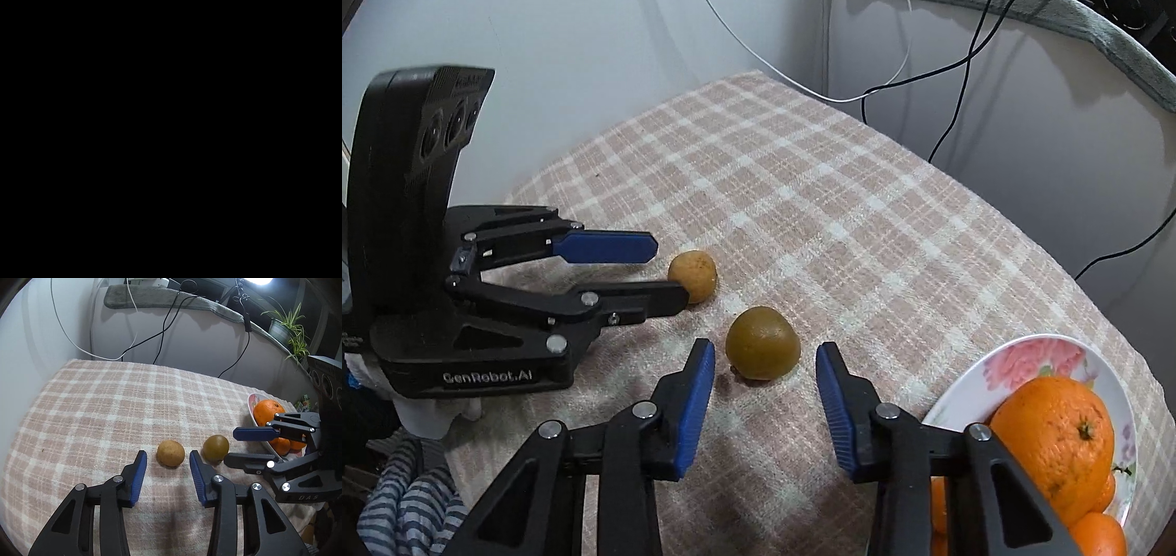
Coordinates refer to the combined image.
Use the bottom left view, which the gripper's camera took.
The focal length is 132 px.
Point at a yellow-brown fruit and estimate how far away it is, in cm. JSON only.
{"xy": [171, 453], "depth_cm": 12.8}
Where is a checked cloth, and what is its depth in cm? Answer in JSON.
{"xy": [96, 410], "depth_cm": 16.0}
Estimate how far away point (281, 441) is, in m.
0.152
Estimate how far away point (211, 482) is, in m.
0.074
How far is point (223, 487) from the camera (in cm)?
6.6
